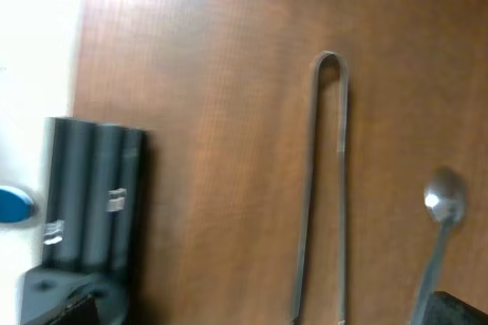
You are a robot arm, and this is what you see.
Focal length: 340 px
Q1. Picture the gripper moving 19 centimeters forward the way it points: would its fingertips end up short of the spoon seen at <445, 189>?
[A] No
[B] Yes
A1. A

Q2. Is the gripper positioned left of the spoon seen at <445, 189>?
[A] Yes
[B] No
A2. A

